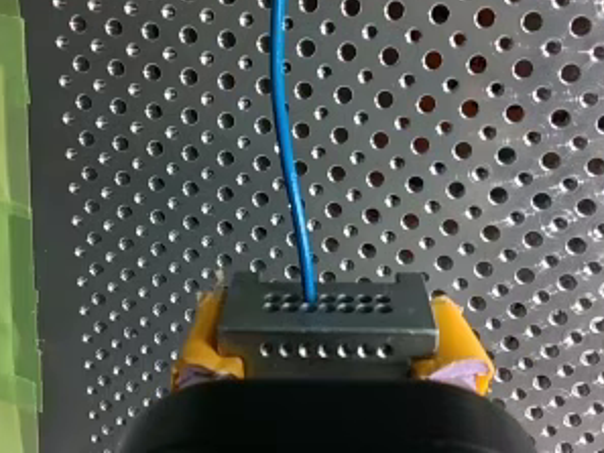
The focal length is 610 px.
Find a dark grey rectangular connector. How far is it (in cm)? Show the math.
Position in the image: (350, 336)
Edges: (220, 325), (434, 325)
Apparent size = 434 - 220 = 214 px
Actual size: about 3.9 cm
Distance = focal length * actual size / apparent size = 610 * 3.9 / 214 = 11.1 cm
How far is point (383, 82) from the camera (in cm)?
29.1
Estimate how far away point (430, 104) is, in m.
0.294
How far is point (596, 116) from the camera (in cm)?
27.6
